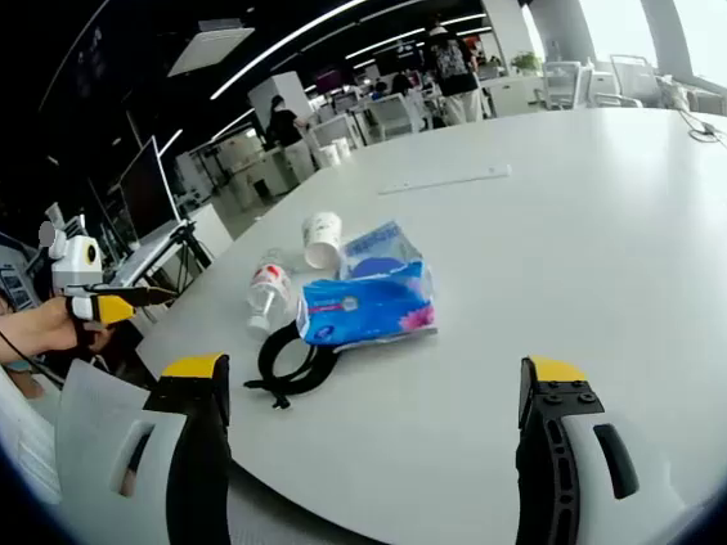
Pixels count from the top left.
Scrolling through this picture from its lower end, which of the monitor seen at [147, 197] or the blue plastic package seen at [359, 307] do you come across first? the blue plastic package
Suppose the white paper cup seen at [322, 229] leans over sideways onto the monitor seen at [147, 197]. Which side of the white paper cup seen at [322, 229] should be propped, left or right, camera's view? left
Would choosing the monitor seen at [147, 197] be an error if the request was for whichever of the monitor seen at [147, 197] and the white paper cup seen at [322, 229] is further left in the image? no
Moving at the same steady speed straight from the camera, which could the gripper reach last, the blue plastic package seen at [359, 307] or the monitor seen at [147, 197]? the monitor
